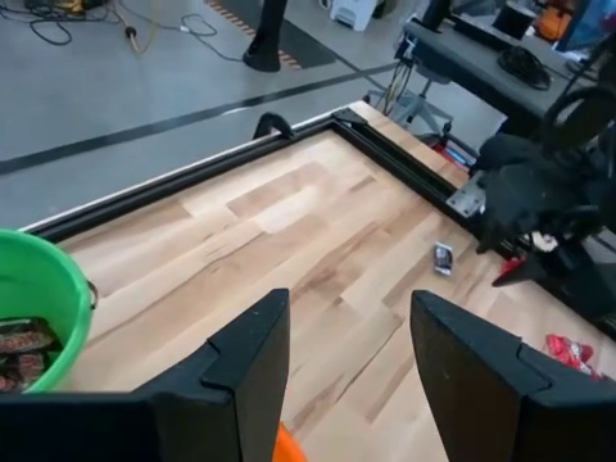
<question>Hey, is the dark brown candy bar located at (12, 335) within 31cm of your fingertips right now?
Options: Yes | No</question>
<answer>No</answer>
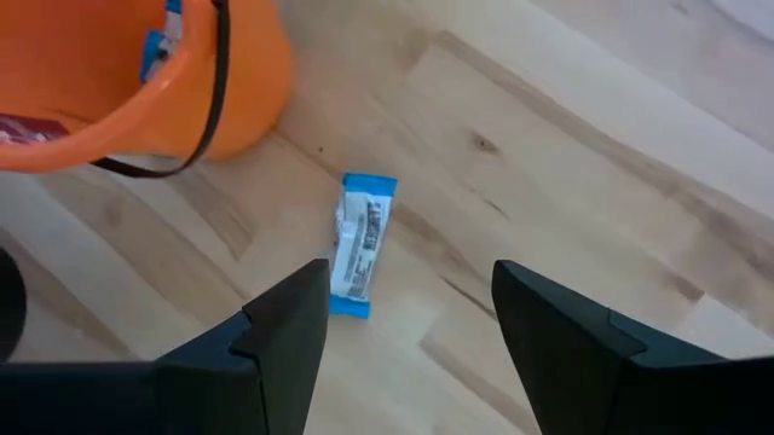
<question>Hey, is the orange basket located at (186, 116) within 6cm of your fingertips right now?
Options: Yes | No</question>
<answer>No</answer>
